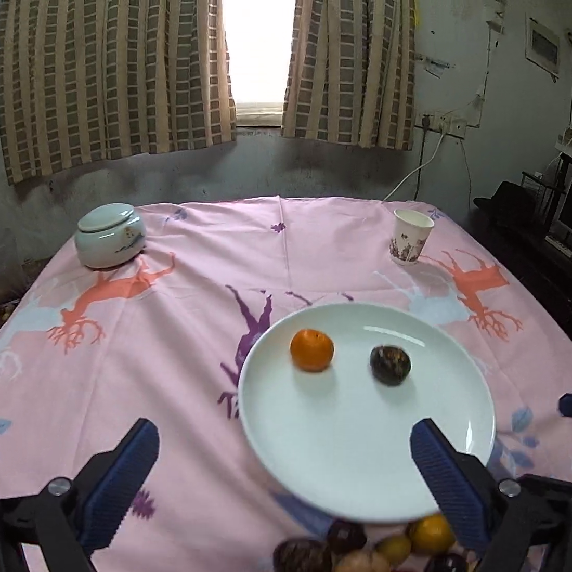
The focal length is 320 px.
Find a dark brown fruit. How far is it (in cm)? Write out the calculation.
Location: (390, 365)
Edge pixels: (390, 345), (390, 386)
Span in the image = 386 - 345 = 41 px
Real span ≈ 4.3 cm
Distance from the camera = focal length · real span / span in the image = 320 · 4.3 / 41 = 33.6 cm
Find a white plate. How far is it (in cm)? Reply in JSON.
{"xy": [336, 468], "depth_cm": 25.3}
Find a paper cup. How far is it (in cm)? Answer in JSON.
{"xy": [411, 237], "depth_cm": 47.3}
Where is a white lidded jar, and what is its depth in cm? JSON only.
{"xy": [111, 243], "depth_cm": 46.2}
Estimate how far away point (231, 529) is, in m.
0.216
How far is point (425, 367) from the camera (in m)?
0.337
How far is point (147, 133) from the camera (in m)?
0.793
